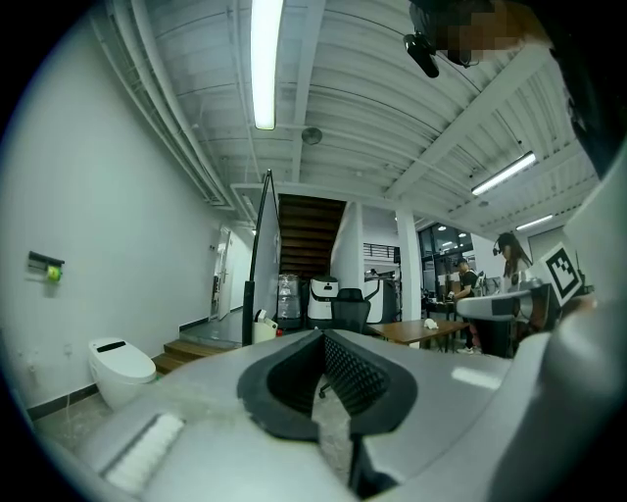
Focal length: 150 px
| farther target (the spot at <373, 151>, the spot at <431, 197>) | the spot at <431, 197> |
| the spot at <250, 335> vs the spot at <230, 152> closest | the spot at <250, 335> |
| measured depth of the spot at <199, 228> | 2.20 m |
